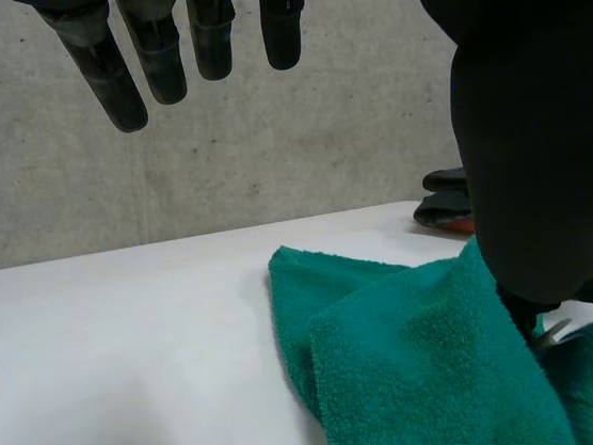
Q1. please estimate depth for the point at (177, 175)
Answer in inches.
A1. roughly 28.6 in

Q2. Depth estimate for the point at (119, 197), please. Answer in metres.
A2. roughly 0.681 m

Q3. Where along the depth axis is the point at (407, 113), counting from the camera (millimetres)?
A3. roughly 1005 mm

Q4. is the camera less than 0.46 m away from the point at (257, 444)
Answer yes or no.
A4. yes

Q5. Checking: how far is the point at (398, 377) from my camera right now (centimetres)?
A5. roughly 23.5 cm

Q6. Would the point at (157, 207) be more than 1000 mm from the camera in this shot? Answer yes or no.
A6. no

